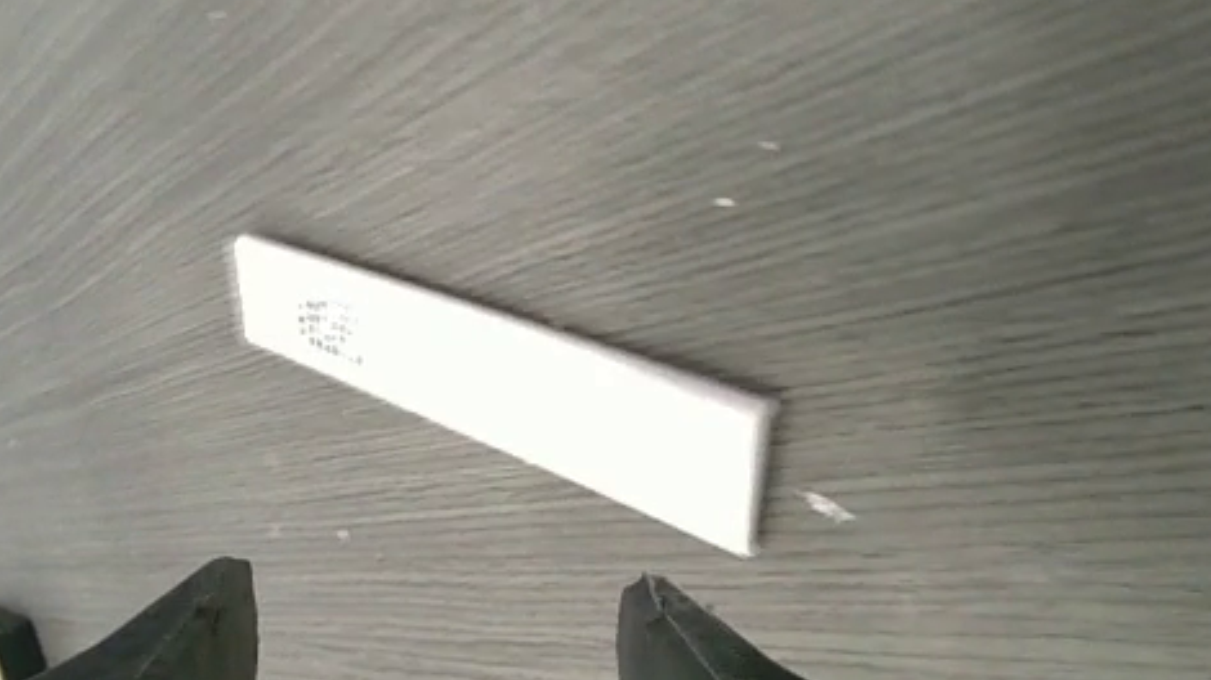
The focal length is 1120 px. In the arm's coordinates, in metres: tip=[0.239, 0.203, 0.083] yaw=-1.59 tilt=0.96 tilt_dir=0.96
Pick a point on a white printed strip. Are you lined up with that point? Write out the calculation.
White printed strip: at (645, 431)
Spot straight below the gripper: (733, 476)
Error right in the image: about -0.020 m
Error up in the image: about 0.003 m
Image right, in the arm's axes = (cos(yaw), sin(yaw)) = (cos(-1.59), sin(-1.59)) = (-0.019, -1.000)
Image up, in the arm's axes = (-sin(yaw), cos(yaw)) = (1.000, -0.019)
Move = error right * image right + error up * image up = -0.020 * (-0.019, -1.000) + 0.003 * (1.000, -0.019) = (0.003, 0.020) m
Target = tip + move = (0.239, 0.203) + (0.003, 0.020) = (0.242, 0.223) m
Distance to move = sqrt(0.003^2 + 0.020^2) = 0.02022 m
Lined up (within 0.02 m)? 0.02022 >= 0.02, so no
